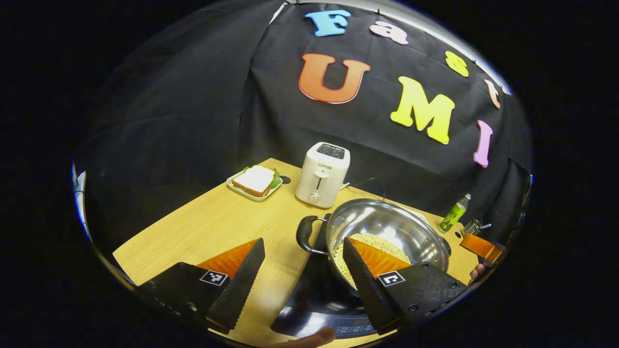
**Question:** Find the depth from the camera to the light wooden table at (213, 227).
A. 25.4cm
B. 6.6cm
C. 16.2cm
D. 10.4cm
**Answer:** A

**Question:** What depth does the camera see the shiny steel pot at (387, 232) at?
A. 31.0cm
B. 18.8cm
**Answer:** A

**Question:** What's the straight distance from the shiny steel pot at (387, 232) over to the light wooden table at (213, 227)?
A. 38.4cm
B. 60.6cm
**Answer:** A

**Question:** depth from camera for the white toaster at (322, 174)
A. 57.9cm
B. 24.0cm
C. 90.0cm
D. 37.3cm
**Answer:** D

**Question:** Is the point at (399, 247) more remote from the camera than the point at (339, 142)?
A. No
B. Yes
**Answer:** A

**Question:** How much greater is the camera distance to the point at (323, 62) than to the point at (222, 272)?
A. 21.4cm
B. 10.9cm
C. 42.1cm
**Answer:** C

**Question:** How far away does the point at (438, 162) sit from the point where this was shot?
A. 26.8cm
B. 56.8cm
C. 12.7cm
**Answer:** B

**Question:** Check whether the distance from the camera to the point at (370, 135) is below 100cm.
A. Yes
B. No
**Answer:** A

